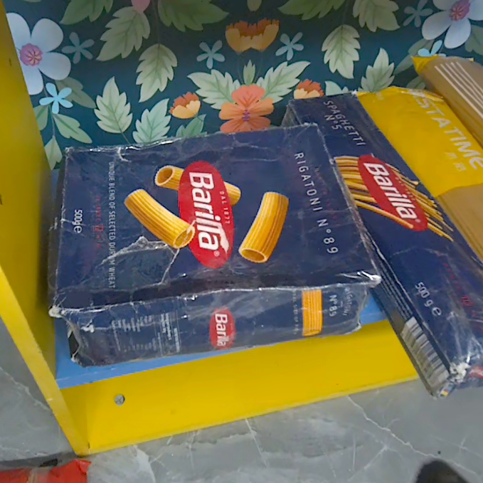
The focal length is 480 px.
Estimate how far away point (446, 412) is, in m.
0.44
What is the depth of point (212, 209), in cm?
32.3
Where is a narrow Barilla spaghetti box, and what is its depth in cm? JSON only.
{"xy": [415, 245], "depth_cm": 32.7}
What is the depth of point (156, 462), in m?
0.42
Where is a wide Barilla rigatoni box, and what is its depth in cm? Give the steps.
Location: (208, 228)
Opposite edges: (51, 260), (360, 228)
Apparent size = sqrt((360 - 51)^2 + (260 - 228)^2) = 311 px
Real size ≈ 19.8 cm
Depth = focal length * real size / apparent size = 480 * 19.8 / 311 = 30.6 cm
